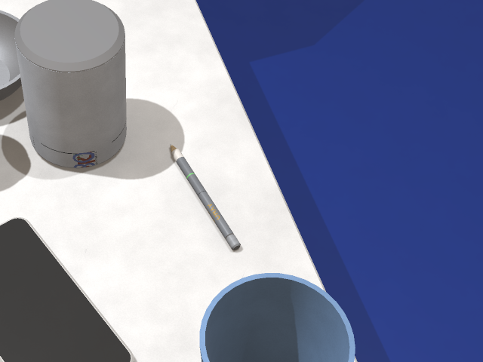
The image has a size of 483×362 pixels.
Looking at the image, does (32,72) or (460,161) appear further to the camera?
(460,161)

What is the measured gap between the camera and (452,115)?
1.602m

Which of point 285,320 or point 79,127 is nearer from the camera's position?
point 285,320

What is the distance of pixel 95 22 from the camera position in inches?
22.64

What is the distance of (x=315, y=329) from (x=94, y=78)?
224mm

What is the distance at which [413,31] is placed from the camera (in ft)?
5.713

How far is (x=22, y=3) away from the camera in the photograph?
74.1 cm

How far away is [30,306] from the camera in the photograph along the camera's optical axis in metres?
0.550

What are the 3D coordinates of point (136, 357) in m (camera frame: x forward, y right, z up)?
(0.544, -0.068, -0.115)

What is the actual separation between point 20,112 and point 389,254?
2.812 feet

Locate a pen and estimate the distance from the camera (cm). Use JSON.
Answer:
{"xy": [205, 198], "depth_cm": 62.0}

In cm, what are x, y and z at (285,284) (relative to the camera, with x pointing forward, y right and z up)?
(47.2, 2.5, -5.8)

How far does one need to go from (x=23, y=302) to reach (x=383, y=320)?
0.854 meters

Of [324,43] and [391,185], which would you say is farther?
[324,43]

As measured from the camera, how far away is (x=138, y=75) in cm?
70.1

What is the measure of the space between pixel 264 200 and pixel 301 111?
3.120 feet

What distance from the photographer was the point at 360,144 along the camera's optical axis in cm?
153.3

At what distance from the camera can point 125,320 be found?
560 millimetres
